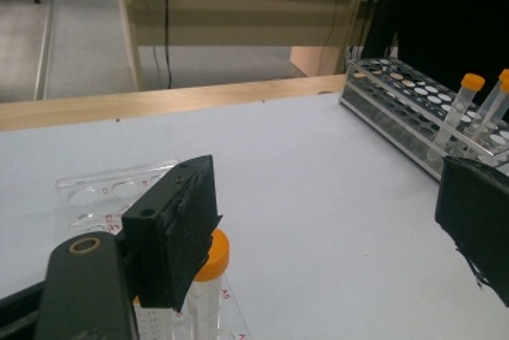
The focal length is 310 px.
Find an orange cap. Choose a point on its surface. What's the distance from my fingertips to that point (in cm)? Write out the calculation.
Where the fingertips would meet: at (322, 175), depth ≈ 11.2 cm
Orange cap: at (212, 269), depth ≈ 12.1 cm
Ahead = object depth − fingertip depth = 12.1 − 11.2 = 0.9 cm
Right of the fingertips ≈ -4.2 cm
Down from the fingertips ≈ 3.7 cm
Total distance = √(ahead² + right² + down²) = √(0.9² + (-4.2)² + 3.7²) = 5.7 cm
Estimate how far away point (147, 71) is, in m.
1.594
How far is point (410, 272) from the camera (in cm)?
28.0
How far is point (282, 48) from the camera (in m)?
2.587
